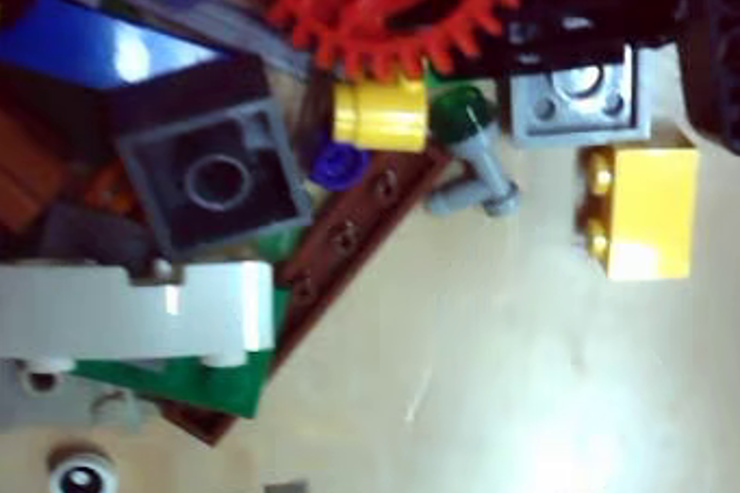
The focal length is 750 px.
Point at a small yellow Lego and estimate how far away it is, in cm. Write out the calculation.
Pixel: (641, 190)
Edges: (640, 148), (640, 279)
Size in pixels = 279 - 148 = 131 px
Real size ≈ 2.0 cm
Depth = focal length × real size / size in pixels = 750 × 2.0 / 131 = 11.5 cm
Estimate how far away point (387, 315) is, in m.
0.121
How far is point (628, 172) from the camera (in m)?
0.111
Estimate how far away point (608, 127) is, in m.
0.107
